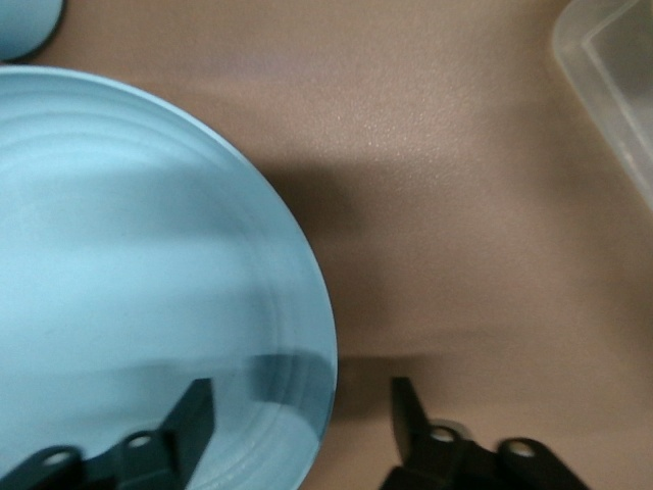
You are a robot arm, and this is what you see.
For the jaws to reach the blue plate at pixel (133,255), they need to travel 0.068 metres left, 0.056 metres up and 0.002 metres forward.
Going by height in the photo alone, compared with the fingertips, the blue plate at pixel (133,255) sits higher.
